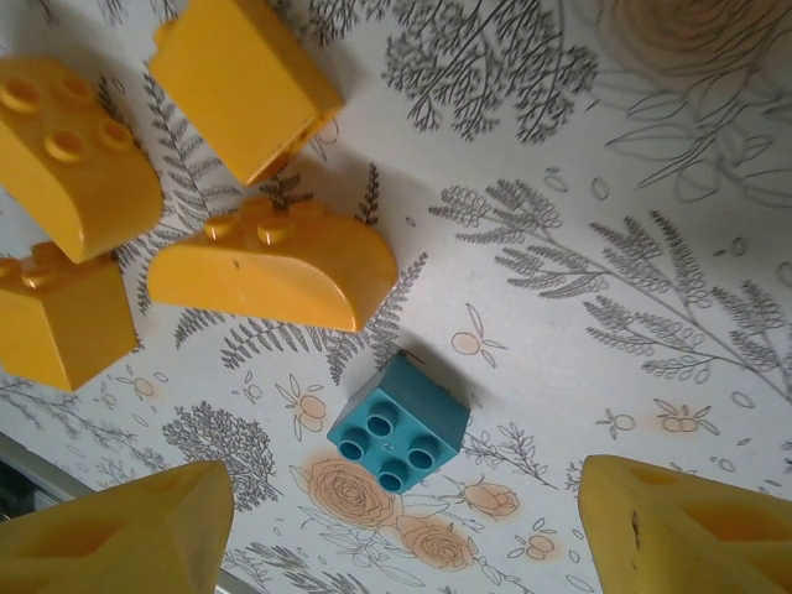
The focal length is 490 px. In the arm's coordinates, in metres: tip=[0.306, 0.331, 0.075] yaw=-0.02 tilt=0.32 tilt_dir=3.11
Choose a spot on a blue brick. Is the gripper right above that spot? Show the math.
Blue brick: pixel (399, 425)
Spot straight below the gripper: (464, 333)
Gap right in the picture ≈ -0.015 m
Gap up in the picture ≈ -0.023 m
Picture right, in the arm's axes = (cos(yaw), sin(yaw)) = (cos(-0.02), sin(-0.02)) = (1.000, -0.020)
Picture up, in the arm's axes = (-sin(yaw), cos(yaw)) = (0.020, 1.000)
Move = gap right × picture right + gap up × picture up = -0.015 × (1.000, -0.020) + (-0.023) × (0.020, 1.000) = (-0.015, -0.023) m
Target = tip + move = (0.306, 0.331) + (-0.015, -0.023) = (0.291, 0.308) m
Distance to move = √((-0.015)² + (-0.023)²) = 0.027 m
Lined up (within 0.02 m)? 0.027 ≥ 0.02, so no
